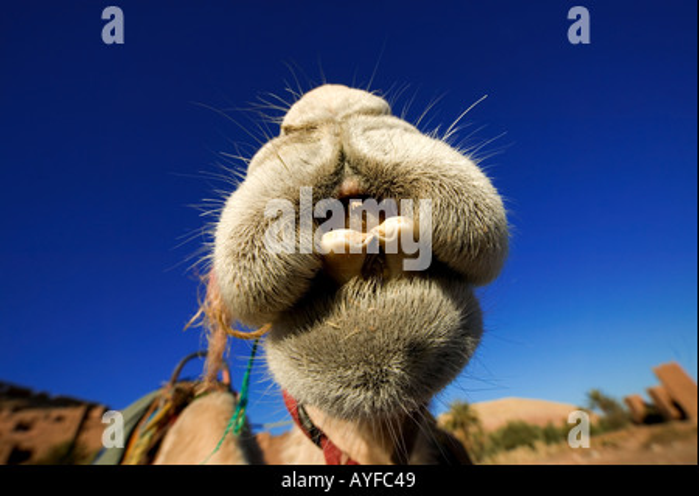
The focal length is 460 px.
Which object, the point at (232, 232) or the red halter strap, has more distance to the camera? the red halter strap
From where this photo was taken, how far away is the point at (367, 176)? 39.7 cm
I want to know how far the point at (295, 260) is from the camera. 38.0 cm
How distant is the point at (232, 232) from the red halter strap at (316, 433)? 31.6 cm
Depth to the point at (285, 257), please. 38.1 cm
